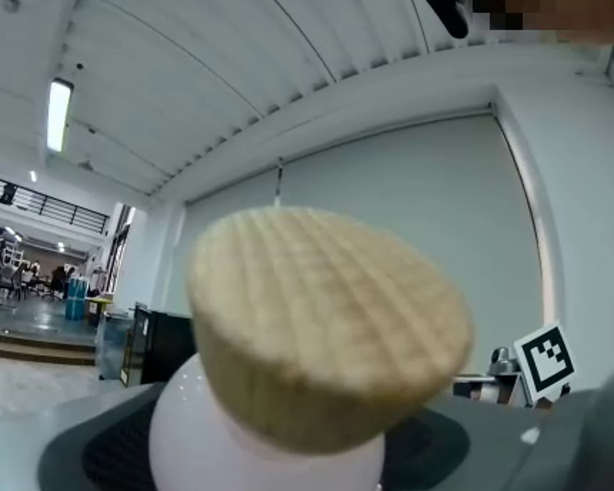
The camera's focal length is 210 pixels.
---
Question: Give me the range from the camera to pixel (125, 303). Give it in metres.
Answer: 2.80m, roughly.

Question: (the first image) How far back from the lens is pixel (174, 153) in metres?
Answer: Approximately 2.25m.

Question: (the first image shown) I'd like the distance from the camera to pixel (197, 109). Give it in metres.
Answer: It's about 1.70m away.

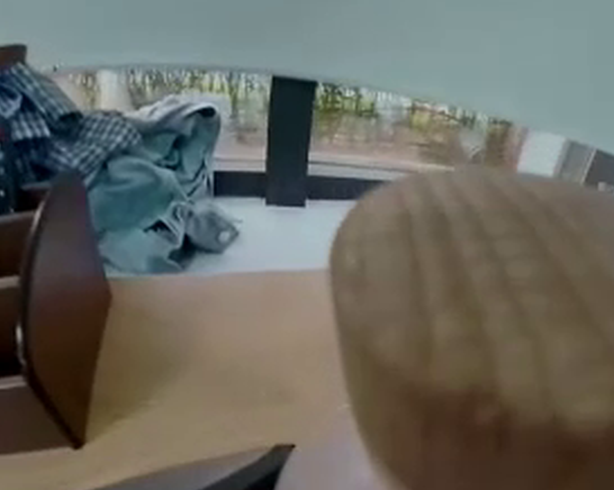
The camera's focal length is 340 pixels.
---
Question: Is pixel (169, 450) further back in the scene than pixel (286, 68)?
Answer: no

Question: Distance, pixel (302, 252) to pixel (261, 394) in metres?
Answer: Approximately 0.32m.

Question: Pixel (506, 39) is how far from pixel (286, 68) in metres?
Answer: The distance is about 0.40m.

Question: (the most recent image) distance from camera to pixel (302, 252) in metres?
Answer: Maybe 0.54m.

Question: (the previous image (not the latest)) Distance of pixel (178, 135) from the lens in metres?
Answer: 1.99m or so.

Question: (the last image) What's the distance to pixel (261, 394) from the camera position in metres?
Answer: That's 0.24m.

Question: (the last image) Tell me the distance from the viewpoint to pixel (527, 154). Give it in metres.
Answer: It's roughly 0.85m from the lens.

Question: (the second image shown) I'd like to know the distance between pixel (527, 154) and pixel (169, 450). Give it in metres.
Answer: About 1.06m, straight-line.

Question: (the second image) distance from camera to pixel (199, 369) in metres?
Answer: Its depth is about 0.26m.

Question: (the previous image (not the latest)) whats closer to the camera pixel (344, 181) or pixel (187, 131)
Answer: Should be pixel (344, 181).

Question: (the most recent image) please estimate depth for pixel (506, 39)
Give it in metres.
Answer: 0.50m, roughly.

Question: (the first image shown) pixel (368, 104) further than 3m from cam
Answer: no

